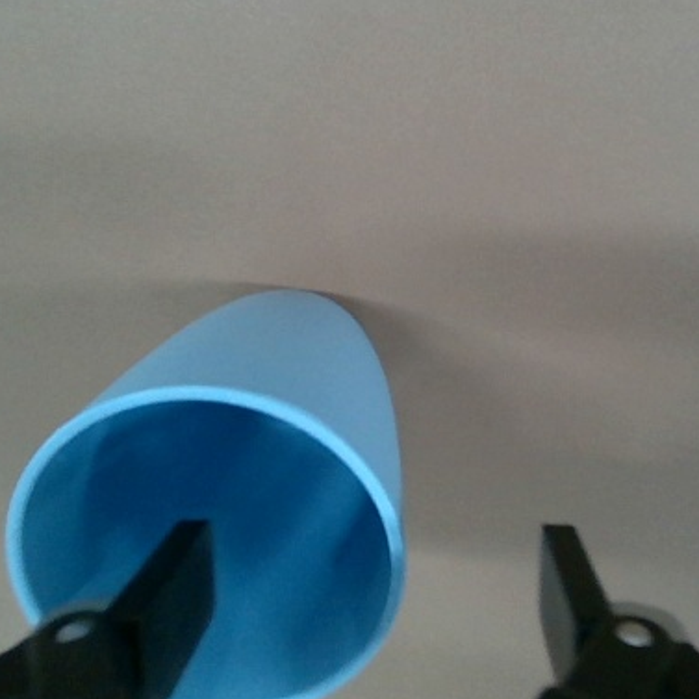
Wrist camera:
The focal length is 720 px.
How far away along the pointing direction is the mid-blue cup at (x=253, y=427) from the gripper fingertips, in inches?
The mid-blue cup at (x=253, y=427) is 3.1 in ahead.
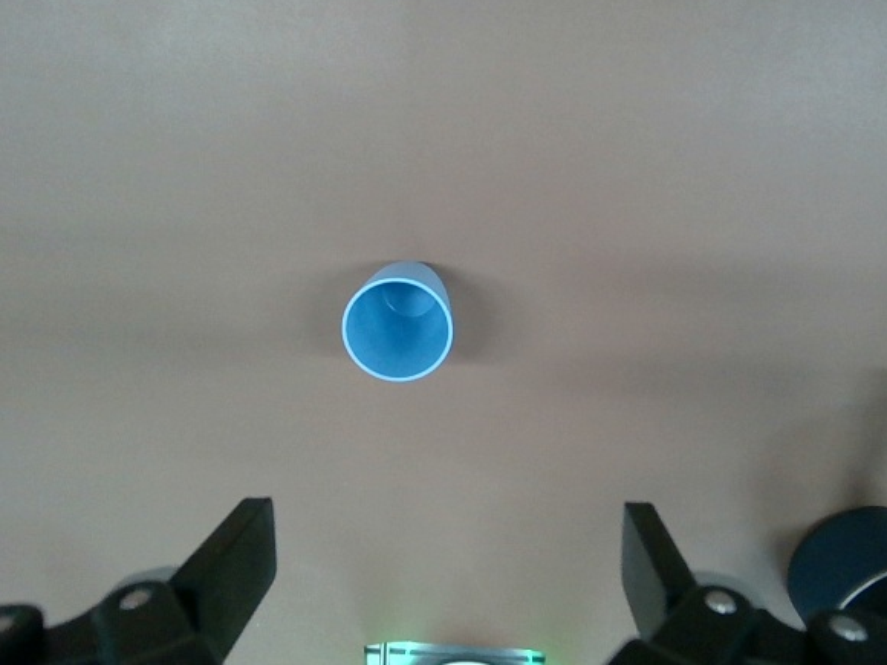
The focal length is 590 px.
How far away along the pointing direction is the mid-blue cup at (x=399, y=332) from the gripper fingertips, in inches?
The mid-blue cup at (x=399, y=332) is 13.3 in ahead.
